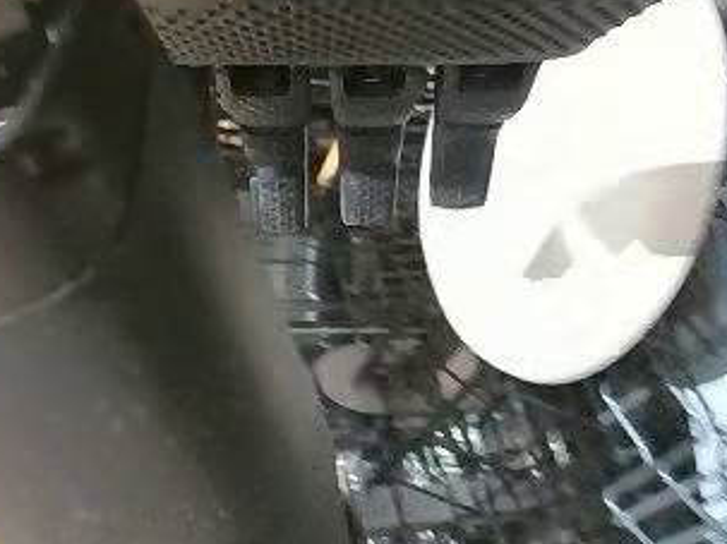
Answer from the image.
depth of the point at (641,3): 72 millimeters.
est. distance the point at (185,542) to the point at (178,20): 49 millimeters.
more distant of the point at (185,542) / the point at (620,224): The point at (620,224).
